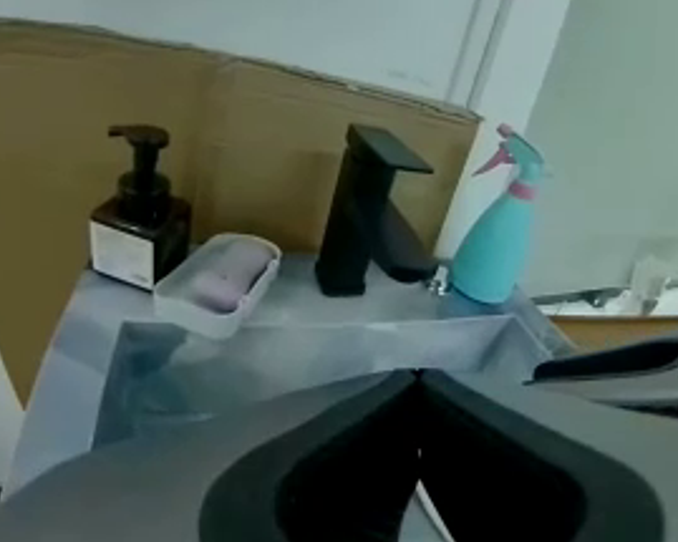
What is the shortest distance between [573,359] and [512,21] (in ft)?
1.289

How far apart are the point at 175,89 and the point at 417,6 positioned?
27.6 centimetres

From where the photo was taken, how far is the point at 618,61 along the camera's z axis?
61.7cm

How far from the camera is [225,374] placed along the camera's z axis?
1.219 feet

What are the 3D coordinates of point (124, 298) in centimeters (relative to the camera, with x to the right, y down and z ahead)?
(-18.7, 2.9, 32.7)

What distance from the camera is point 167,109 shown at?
34.9cm

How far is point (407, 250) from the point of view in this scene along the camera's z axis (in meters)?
0.278

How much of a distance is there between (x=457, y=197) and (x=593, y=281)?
0.922 metres

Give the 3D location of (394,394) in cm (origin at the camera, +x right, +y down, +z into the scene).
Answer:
(1.4, 3.3, 9.9)

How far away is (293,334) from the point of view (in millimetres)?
361

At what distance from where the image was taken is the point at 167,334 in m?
0.328

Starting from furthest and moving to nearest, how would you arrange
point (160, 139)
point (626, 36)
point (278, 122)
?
1. point (626, 36)
2. point (278, 122)
3. point (160, 139)

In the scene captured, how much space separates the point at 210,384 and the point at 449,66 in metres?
0.440

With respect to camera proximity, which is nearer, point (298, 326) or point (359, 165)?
point (359, 165)

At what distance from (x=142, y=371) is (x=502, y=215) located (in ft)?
1.309

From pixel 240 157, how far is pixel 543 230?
787mm

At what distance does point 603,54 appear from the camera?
1.967ft

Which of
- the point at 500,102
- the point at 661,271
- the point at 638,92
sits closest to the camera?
the point at 500,102

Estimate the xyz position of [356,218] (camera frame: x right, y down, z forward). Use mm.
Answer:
(15, -46, 329)

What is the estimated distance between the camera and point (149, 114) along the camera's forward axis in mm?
348

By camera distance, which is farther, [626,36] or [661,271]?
[661,271]

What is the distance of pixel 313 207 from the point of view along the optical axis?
44.1 centimetres

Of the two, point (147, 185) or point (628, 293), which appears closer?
point (147, 185)
